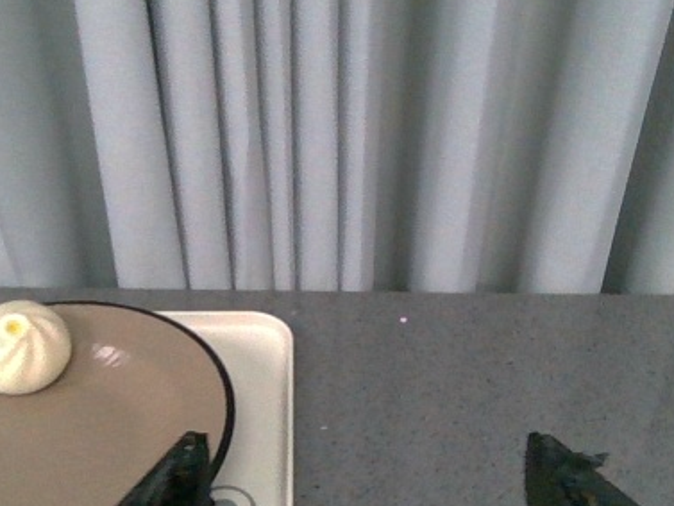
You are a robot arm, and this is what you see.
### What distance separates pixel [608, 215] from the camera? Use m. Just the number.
0.548

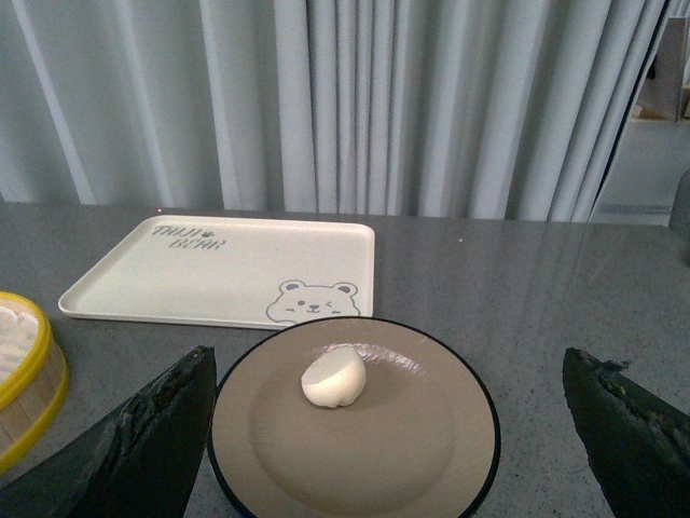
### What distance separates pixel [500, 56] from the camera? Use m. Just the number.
0.623

